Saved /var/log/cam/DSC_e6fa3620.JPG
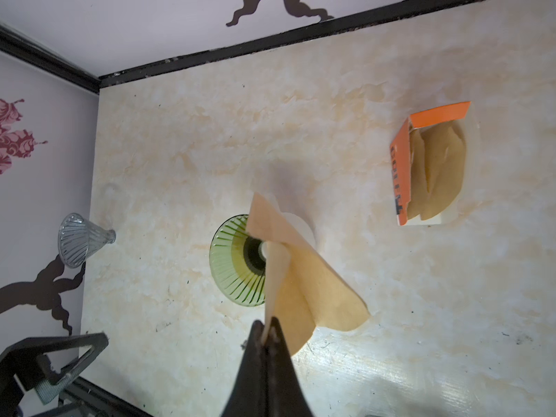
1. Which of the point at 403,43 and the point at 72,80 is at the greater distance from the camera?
The point at 72,80
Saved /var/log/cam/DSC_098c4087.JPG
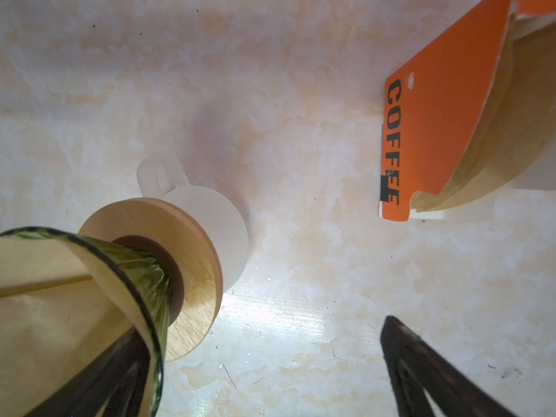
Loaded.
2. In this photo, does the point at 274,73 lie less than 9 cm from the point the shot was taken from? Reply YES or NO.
NO
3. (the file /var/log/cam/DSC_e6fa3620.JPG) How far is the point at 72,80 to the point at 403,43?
~76.0 cm
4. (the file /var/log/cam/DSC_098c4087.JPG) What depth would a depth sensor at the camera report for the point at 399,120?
~17.7 cm
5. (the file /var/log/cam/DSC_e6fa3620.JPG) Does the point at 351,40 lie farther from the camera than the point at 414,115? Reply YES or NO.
YES
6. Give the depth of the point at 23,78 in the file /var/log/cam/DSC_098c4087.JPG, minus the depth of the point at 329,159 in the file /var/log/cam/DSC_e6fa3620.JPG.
-15.7 cm
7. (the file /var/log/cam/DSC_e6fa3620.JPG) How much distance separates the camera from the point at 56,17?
~42.3 cm
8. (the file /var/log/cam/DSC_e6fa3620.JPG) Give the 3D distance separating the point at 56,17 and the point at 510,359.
~89.8 cm
